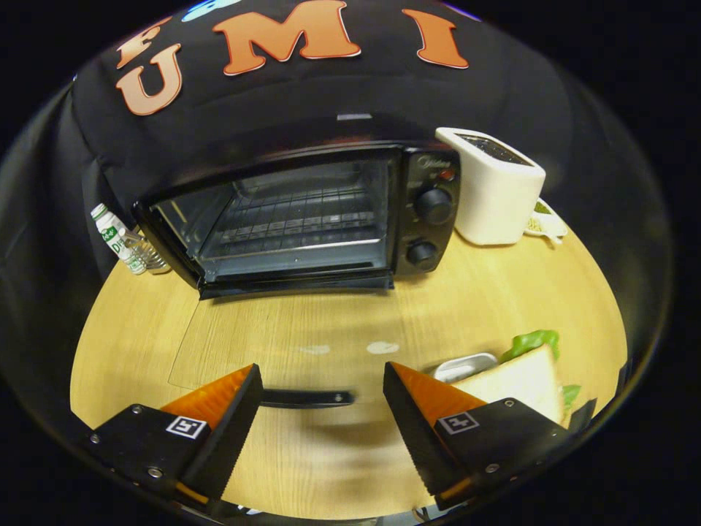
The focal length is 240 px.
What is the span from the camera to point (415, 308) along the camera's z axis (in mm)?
278

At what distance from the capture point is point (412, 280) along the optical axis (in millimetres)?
309

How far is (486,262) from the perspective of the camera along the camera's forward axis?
0.320m

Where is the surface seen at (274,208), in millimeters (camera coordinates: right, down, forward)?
(-124, -106, 378)

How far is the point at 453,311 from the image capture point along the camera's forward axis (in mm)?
270

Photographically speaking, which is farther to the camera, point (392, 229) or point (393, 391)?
point (392, 229)

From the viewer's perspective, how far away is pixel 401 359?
232mm

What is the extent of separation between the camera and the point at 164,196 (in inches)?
6.83

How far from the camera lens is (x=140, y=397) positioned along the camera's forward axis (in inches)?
7.16

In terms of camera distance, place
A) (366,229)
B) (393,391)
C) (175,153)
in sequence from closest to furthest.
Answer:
(393,391), (366,229), (175,153)

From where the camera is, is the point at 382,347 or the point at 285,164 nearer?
the point at 285,164

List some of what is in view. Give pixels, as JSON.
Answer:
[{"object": "clear ribbed glass", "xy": [144, 253]}]

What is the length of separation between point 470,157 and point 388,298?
24.5cm

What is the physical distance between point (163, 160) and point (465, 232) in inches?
34.44

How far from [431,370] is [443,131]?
0.421 metres

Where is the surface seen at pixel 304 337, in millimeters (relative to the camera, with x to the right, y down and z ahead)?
(-51, 98, 258)

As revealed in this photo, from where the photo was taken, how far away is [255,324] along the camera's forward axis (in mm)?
272

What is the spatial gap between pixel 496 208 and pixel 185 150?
31.68 inches
